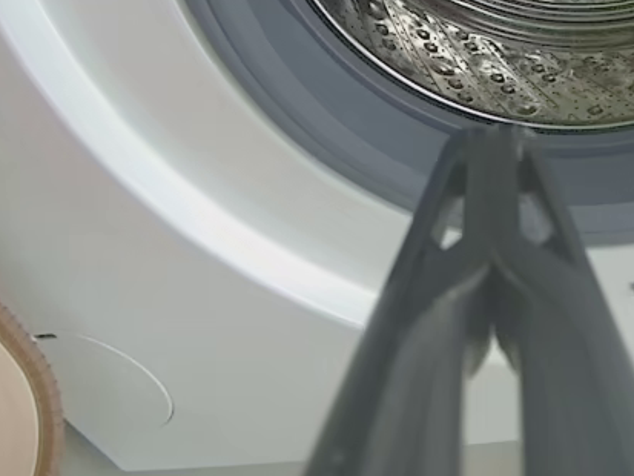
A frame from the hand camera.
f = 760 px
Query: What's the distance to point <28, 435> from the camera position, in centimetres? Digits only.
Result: 47.9
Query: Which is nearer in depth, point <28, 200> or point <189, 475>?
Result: point <28, 200>
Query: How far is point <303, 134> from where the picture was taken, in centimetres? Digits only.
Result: 39.1
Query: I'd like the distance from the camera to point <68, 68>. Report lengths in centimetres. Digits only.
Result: 39.7
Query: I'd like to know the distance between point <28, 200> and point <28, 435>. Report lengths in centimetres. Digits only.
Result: 12.8
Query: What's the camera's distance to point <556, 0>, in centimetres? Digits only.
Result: 70.1
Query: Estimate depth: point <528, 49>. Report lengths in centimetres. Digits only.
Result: 70.4
